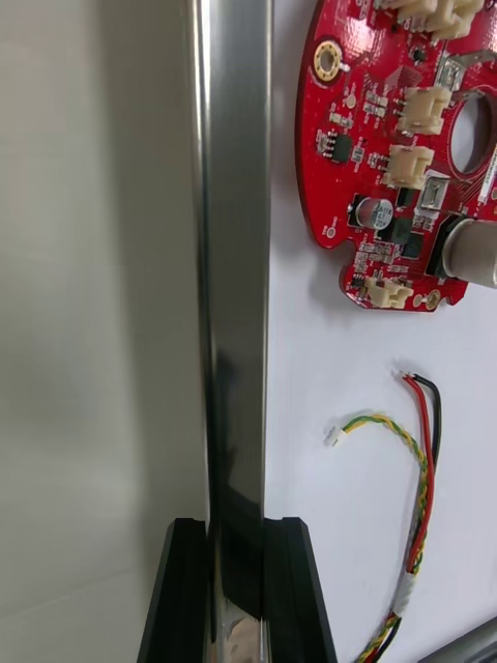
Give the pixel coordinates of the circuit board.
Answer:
[413, 156]

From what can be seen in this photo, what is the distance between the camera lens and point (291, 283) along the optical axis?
0.351ft

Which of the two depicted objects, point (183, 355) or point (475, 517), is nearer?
point (183, 355)

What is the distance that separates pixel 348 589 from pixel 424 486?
0.053 metres

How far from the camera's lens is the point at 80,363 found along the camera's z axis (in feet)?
0.305

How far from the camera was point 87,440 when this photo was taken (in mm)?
100

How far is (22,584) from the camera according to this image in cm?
10.8

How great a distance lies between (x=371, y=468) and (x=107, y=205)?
0.400ft

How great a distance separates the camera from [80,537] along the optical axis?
110 mm

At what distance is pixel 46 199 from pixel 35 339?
0.029 metres

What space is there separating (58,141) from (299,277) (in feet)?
0.205

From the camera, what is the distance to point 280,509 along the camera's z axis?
5.32 inches

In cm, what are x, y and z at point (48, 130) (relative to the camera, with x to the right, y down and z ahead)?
(-3.6, -3.8, 7.6)

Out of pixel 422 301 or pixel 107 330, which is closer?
pixel 107 330

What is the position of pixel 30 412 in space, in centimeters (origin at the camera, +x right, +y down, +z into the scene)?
(-4.8, 1.9, 9.3)

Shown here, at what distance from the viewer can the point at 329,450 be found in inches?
5.27

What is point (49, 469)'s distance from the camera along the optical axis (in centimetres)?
9.9

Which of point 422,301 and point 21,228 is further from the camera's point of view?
point 422,301
